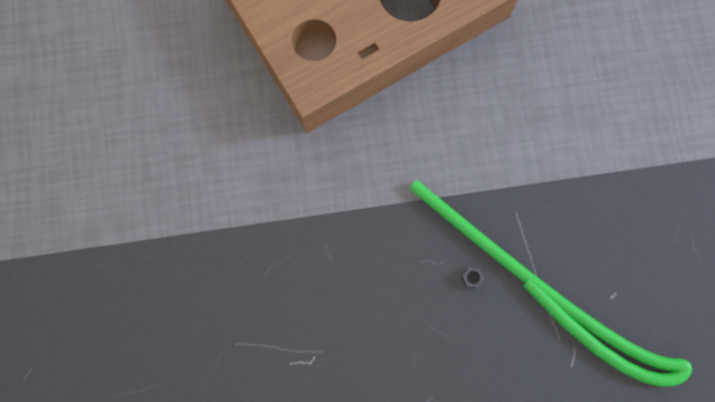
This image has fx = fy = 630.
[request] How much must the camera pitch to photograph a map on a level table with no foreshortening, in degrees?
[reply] 11
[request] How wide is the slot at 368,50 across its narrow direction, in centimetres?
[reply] 0.5
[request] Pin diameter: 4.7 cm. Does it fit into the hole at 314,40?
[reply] no
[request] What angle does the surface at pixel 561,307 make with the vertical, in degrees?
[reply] 87
